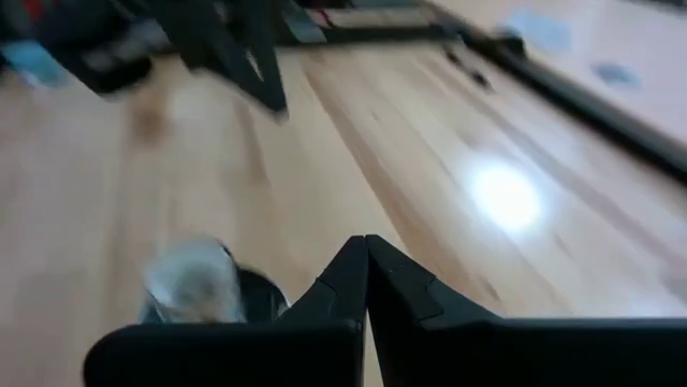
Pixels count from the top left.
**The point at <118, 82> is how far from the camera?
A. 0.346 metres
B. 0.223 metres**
B. 0.223 metres

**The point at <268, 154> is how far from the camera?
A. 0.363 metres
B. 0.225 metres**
A. 0.363 metres

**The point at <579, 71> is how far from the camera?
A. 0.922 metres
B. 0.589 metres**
B. 0.589 metres

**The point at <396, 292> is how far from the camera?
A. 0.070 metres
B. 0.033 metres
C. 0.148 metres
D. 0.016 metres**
A. 0.070 metres

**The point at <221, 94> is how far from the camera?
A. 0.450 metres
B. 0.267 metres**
A. 0.450 metres

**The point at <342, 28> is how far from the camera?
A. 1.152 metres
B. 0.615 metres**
B. 0.615 metres

